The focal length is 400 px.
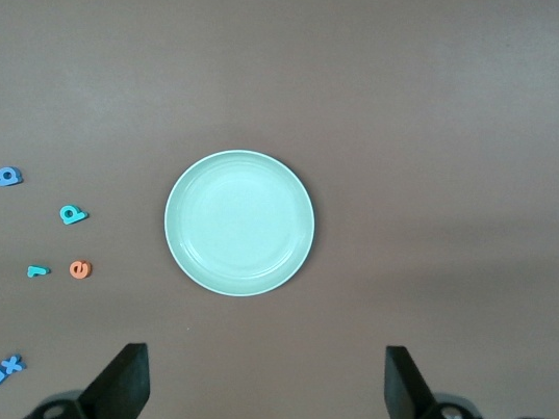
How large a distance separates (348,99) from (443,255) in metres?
0.256

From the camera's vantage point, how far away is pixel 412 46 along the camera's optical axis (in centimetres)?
51.9

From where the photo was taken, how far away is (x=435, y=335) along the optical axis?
578 mm

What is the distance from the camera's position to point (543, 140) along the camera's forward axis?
53.0 cm

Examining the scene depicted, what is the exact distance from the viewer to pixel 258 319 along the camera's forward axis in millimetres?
586

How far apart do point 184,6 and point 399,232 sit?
416 millimetres

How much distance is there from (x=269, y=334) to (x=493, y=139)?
41.7cm

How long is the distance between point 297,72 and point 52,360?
1.800 ft

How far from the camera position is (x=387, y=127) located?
0.536 m

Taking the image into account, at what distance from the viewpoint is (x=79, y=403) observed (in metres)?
0.118

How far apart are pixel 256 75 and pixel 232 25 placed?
70 millimetres

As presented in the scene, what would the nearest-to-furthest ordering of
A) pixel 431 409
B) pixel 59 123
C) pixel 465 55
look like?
pixel 431 409 → pixel 465 55 → pixel 59 123

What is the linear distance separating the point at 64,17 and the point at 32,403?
56.1 cm

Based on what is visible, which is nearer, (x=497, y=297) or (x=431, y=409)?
(x=431, y=409)

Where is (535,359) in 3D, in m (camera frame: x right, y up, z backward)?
(0.381, -0.223, -0.577)

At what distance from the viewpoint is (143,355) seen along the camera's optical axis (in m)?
0.150

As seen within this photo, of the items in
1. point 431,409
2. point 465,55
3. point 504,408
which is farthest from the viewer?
point 504,408

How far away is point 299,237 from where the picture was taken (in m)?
0.553

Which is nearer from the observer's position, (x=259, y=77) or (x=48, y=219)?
(x=259, y=77)

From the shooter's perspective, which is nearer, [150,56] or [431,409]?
[431,409]

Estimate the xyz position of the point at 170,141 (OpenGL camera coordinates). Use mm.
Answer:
(-147, 92, -552)

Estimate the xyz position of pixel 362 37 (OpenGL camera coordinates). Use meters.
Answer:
(0.109, 0.225, -0.521)

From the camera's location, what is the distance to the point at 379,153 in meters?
0.542
